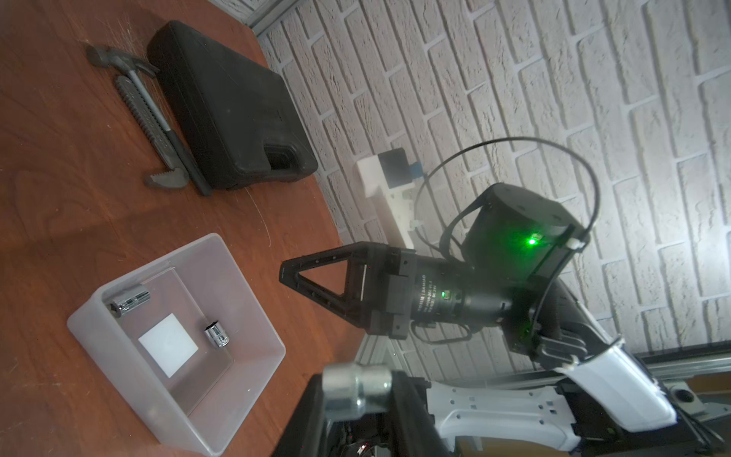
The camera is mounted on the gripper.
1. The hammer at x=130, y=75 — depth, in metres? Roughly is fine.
0.29 metres
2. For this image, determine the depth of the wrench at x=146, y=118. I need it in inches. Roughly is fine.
12 inches
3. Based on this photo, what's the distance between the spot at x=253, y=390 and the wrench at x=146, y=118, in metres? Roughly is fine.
0.31 metres
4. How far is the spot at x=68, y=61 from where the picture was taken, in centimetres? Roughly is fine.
25 centimetres
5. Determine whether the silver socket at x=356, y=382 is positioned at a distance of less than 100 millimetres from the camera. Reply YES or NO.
YES
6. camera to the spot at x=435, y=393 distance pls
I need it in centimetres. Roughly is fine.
39 centimetres
